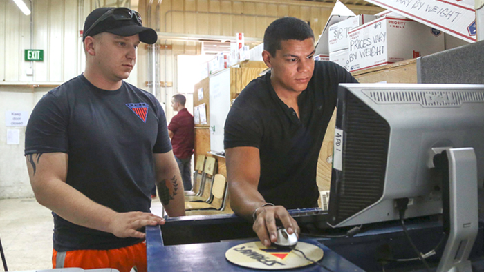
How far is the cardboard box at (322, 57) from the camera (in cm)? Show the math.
Edge pixels: (313, 57), (329, 57)
Real span ≈ 10.6 cm
Span in pixels = 329 − 313 = 16 px
Focal length ≈ 380 px
Distance from the camera = focal length × real span / span in pixels = 380 × 10.6 / 16 = 251.8 cm
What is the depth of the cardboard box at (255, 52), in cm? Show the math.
Edge pixels: (261, 43), (261, 61)
Real span ≈ 18.7 cm
Span in pixels = 61 − 43 = 18 px
Distance from the camera = focal length × real span / span in pixels = 380 × 18.7 / 18 = 394.8 cm
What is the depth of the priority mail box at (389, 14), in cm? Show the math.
Edge pixels: (374, 15), (404, 16)
Real span ≈ 16.0 cm
Span in pixels = √((404 − 374)² + (16 − 15)²) = 30 px
Distance from the camera = focal length × real span / span in pixels = 380 × 16.0 / 30 = 202.7 cm
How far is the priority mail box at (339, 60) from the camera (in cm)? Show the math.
Edge pixels: (347, 49), (347, 70)
Real span ≈ 13.2 cm
Span in pixels = 70 − 49 = 21 px
Distance from the camera = focal length × real span / span in pixels = 380 × 13.2 / 21 = 238.9 cm
